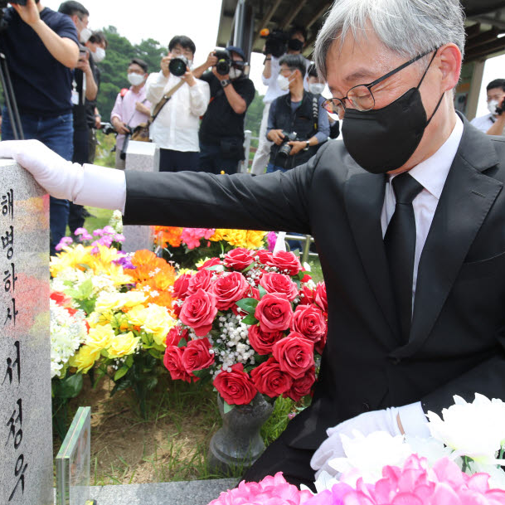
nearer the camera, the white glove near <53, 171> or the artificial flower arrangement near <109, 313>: white glove
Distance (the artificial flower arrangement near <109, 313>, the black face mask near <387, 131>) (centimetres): 81.8
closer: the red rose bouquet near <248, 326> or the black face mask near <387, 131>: black face mask
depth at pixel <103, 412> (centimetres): 133.3
